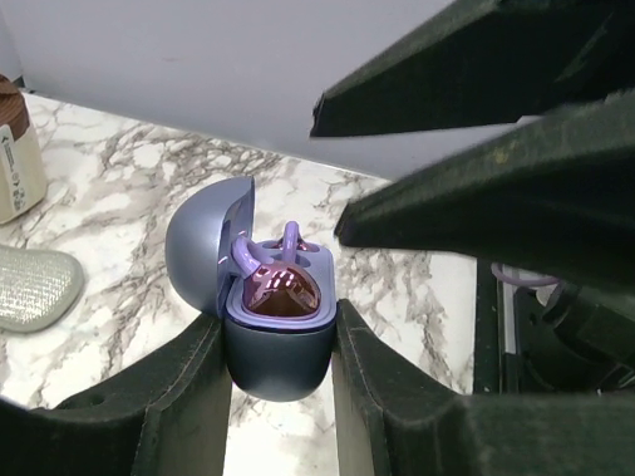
[INFO] farther of pixel <331, 124> and pixel <286, 452>: Pixel <286, 452>
[INFO] distance camera to pixel <355, 104>: 0.121 m
[INFO] pixel <176, 43> ↔ pixel <0, 83> distance: 0.242 m
[INFO] which farther pixel <515, 72> or pixel <364, 465>: Pixel <515, 72>
